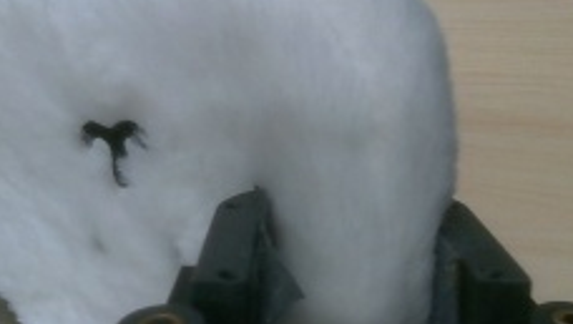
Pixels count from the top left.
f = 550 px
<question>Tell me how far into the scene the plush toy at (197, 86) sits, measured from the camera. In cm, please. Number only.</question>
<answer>10.2</answer>
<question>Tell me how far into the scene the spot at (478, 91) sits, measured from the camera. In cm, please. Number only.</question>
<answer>28.2</answer>
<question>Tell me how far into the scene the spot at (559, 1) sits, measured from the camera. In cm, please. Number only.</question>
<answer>31.7</answer>
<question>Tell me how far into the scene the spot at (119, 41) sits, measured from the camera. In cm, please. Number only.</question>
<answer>10.9</answer>
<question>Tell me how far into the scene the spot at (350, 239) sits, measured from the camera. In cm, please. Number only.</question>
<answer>8.5</answer>
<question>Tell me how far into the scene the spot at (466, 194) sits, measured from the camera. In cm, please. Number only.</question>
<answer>24.8</answer>
